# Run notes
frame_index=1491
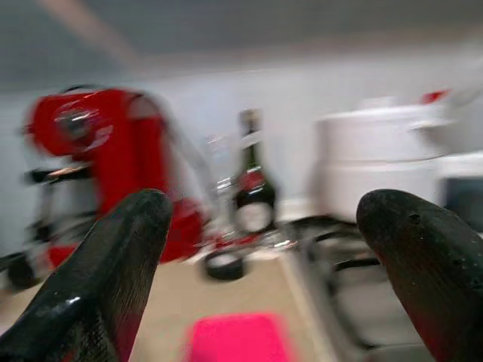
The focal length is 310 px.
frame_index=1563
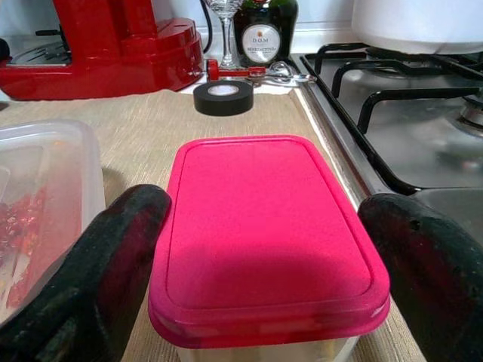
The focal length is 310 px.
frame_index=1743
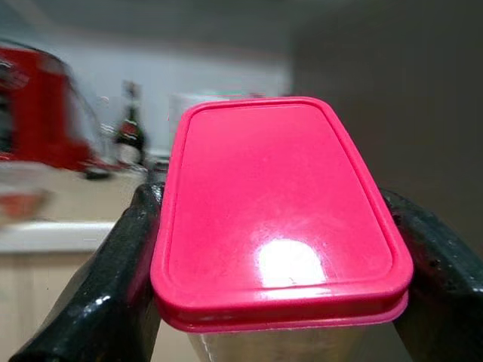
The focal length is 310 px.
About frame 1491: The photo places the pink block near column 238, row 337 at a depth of eight inches.
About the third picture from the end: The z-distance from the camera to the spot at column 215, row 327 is eight inches.
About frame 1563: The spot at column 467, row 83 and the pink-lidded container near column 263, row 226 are fourteen inches apart.
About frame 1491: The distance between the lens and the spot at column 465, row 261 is two inches.
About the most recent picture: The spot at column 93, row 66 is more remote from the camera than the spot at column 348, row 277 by thirty-three inches.
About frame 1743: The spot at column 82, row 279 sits two inches from the camera.
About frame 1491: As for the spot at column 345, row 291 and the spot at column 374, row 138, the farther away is the spot at column 374, row 138.
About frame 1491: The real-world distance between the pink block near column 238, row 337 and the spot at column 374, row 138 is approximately fourteen inches.
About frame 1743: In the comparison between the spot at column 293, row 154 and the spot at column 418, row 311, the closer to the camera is the spot at column 418, row 311.
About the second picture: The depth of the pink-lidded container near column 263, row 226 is four inches.
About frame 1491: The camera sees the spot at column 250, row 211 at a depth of twenty-two inches.
